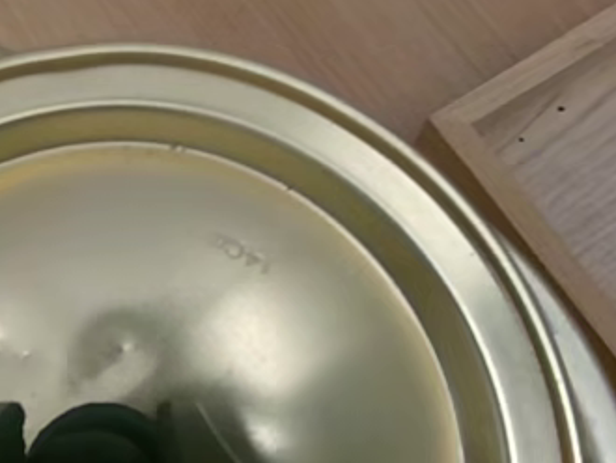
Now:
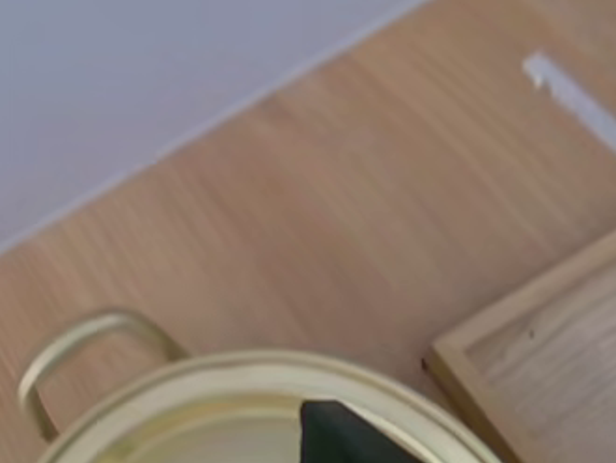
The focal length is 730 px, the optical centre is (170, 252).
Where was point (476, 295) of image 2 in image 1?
[486, 65]
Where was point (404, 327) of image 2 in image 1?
[389, 108]
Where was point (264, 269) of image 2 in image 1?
[204, 37]
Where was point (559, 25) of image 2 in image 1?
out of view
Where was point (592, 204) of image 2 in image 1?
out of view
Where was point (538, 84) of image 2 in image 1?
out of view
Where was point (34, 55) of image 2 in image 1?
out of view
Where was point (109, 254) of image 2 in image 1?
out of view
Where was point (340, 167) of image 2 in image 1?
out of view
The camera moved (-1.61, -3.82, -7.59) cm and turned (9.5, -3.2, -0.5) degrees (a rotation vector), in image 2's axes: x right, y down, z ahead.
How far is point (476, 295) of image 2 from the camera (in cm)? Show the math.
In image 1: (486, 65)
Lens distortion: small
With the camera's turn undone = (486, 65) rotated by (-9.5, 3.2, 0.5) degrees = (527, 190)
Disparity in y = 190 - 295 = -105 px
Pixels from centre = 190 - 252 = -62 px
Depth = (focal length * move down - pixels from centre * move ahead) / disparity = (730 * (-3.82) - (-62) * (-7.59)) / (-105) = (-2788.6 - 470.58) / (-105) = -3259.18 / (-105) = 31.0 cm
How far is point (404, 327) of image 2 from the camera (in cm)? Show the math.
In image 1: (389, 108)
Lens distortion: small
With the camera's turn undone = (389, 108) rotated by (-9.5, 3.2, 0.5) degrees = (431, 231)
Disparity in y = 231 - 327 = -96 px
Pixels from centre = 231 - 252 = -21 px
Depth = (focal length * move down - pixels from centre * move ahead) / disparity = (730 * (-3.82) - (-21) * (-7.59)) / (-96) = (-2788.6 - 159.39) / (-96) = -2947.99 / (-96) = 30.7 cm
